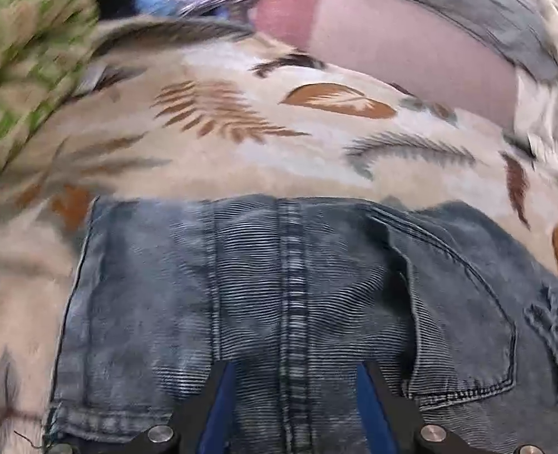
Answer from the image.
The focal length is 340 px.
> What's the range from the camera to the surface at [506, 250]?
The depth is 9.6 inches.
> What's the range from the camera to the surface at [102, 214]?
The depth is 6.4 inches.
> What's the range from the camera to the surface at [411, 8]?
The depth is 19.1 inches.
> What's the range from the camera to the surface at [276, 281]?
The depth is 5.6 inches.
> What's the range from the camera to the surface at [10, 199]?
The depth is 7.7 inches.
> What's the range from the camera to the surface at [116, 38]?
The depth is 14.9 inches.
